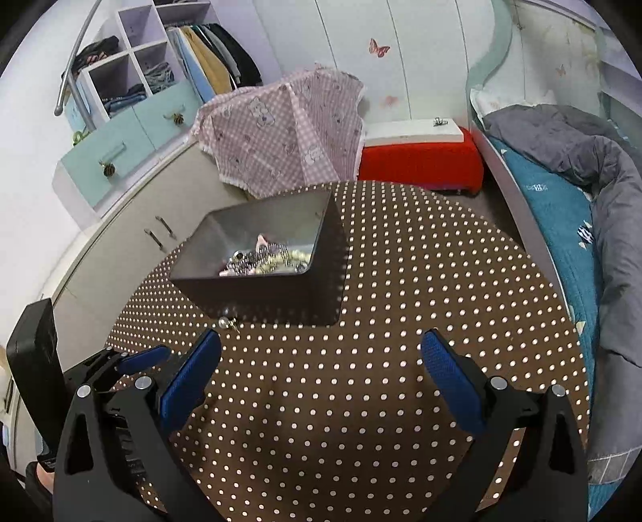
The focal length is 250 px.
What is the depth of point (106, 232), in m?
0.564
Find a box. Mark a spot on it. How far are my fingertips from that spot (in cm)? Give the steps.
Where the fingertips would meet: at (321, 330), depth ≈ 12.9 cm
Box: at (295, 220), depth ≈ 23.7 cm
Ahead = object depth - fingertip depth = 23.7 - 12.9 = 10.8 cm
Right of the fingertips ≈ -2.4 cm
Down from the fingertips ≈ -7.7 cm
Total distance = sqrt(ahead^2 + right^2 + down^2) = sqrt(10.8^2 + (-2.4)^2 + (-7.7)^2) = 13.5 cm
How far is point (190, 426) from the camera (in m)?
0.159
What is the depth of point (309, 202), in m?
0.219
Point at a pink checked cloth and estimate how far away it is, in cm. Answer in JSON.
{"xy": [291, 133], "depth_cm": 83.0}
